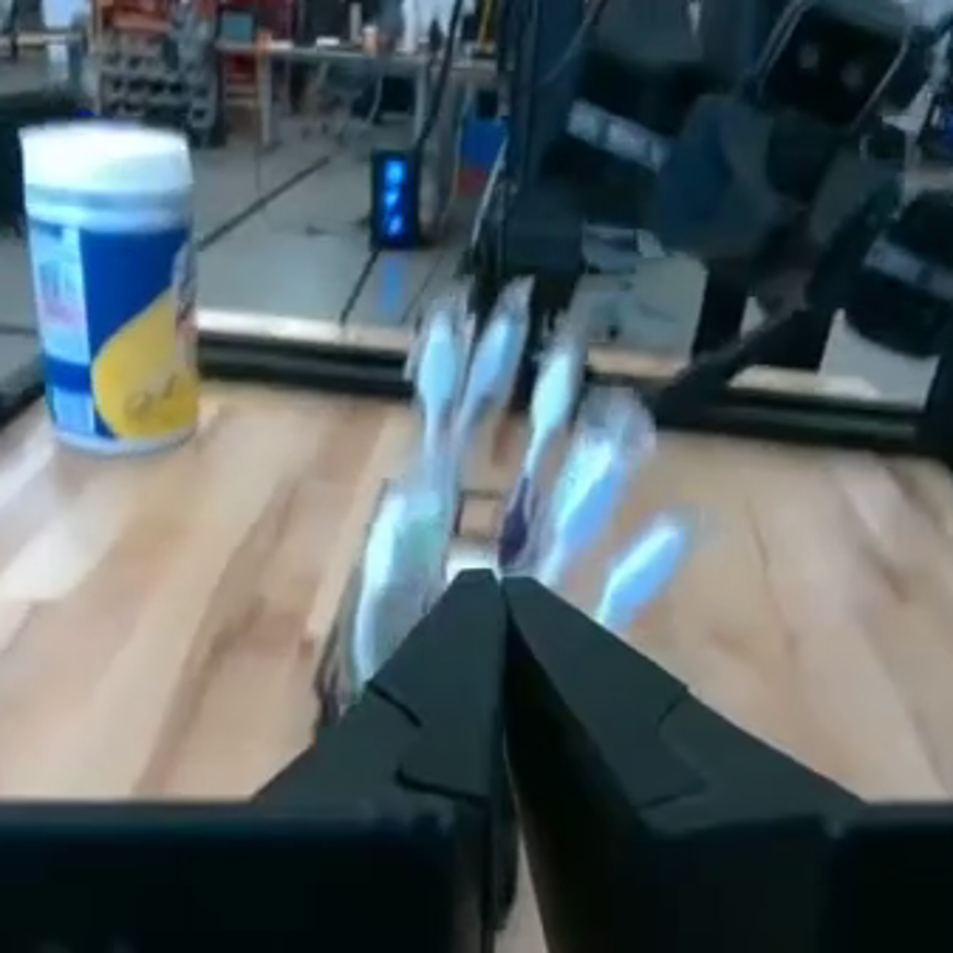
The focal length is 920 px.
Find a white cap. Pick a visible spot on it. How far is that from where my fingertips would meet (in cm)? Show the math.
Where the fingertips would meet: at (499, 616), depth ≈ 11.0 cm
White cap: at (89, 156), depth ≈ 58.8 cm
Forward = object depth − fingertip depth = 58.8 − 11.0 = 47.8 cm
Right of the fingertips ≈ -21.9 cm
Down from the fingertips ≈ -21.1 cm
Total distance = √(forward² + right² + down²) = √(47.8² + (-21.9)² + (-21.1)²) = 56.7 cm
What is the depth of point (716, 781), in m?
0.060
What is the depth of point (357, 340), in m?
0.889
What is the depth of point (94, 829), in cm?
3.5
